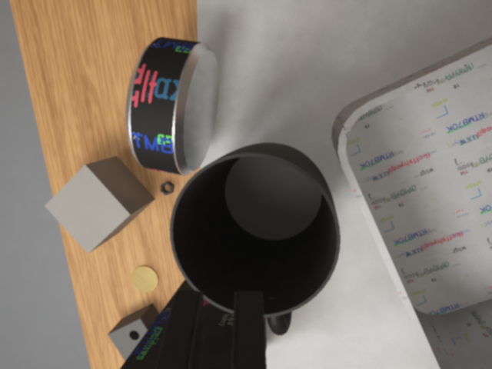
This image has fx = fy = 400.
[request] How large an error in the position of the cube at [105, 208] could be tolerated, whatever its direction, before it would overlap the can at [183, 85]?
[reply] approx. 0.034 m
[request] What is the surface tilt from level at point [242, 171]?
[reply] approx. 0 deg
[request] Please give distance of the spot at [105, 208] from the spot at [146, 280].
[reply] approx. 0.087 m
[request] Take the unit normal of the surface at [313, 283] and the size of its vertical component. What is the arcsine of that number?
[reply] approx. 0 deg
